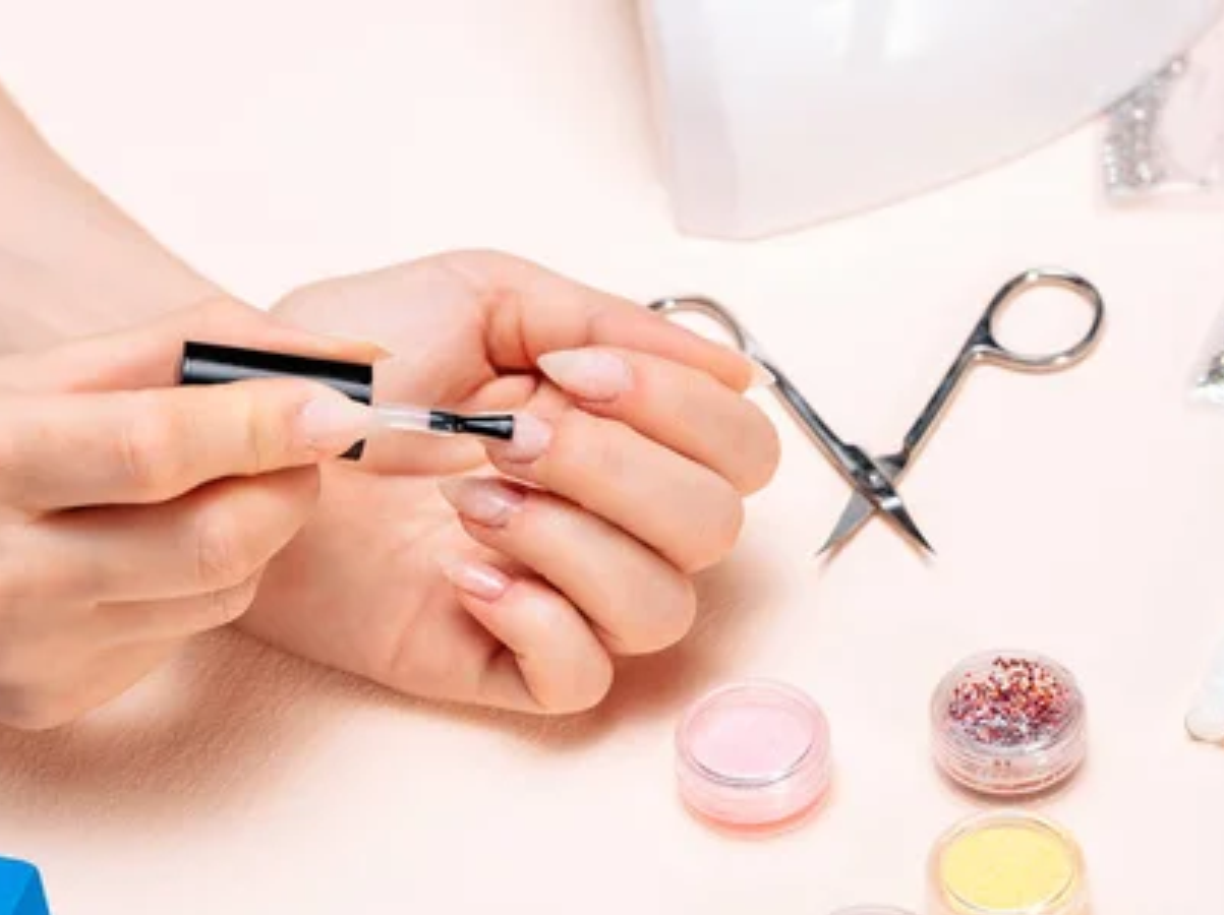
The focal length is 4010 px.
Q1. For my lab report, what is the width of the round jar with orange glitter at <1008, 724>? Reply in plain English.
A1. The real width of the round jar with orange glitter at <1008, 724> is roughly 0.028 m.

